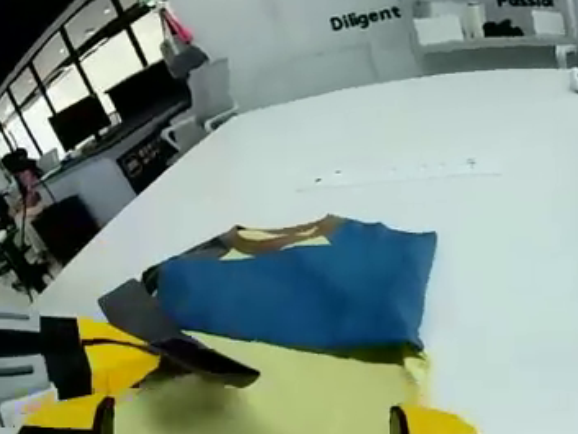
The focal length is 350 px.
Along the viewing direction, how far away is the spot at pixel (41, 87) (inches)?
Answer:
152.3 inches.
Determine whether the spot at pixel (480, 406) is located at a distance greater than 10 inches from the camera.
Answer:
No.
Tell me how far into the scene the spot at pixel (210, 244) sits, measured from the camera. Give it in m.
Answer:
0.447 meters.
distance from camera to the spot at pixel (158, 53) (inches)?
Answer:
128.9 inches.
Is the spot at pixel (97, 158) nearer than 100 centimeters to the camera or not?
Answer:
No.
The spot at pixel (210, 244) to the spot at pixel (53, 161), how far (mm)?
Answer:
3368 millimeters.
